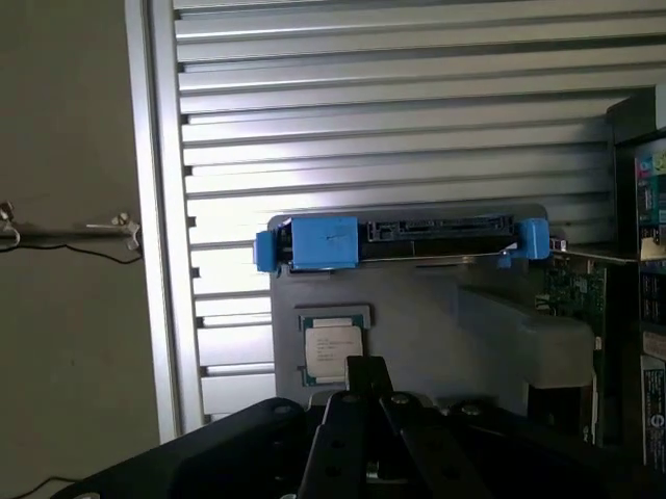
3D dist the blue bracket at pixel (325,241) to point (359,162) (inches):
6.9
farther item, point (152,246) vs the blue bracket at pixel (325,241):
point (152,246)
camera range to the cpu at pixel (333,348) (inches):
12.0
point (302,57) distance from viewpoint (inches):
12.5
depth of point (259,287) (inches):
12.7
